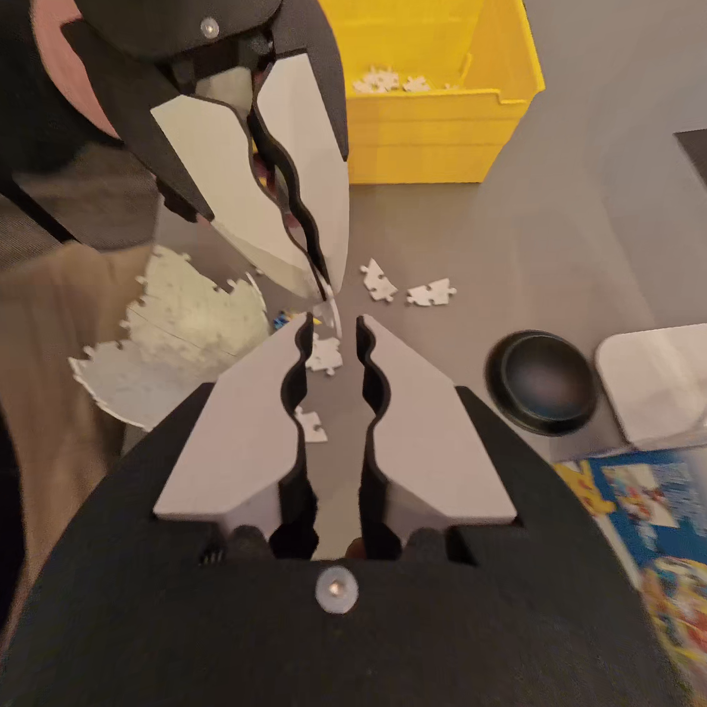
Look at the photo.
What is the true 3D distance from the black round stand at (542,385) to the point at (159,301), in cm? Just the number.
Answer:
32.2
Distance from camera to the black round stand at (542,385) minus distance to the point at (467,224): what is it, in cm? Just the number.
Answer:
-7.3
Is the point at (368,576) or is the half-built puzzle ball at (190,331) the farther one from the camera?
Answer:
half-built puzzle ball at (190,331)
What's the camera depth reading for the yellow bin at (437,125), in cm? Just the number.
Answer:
30.8
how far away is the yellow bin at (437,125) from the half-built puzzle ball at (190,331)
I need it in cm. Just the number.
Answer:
28.4
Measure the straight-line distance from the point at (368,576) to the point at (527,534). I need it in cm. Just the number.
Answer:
3.0
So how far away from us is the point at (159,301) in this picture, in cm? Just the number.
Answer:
28.3
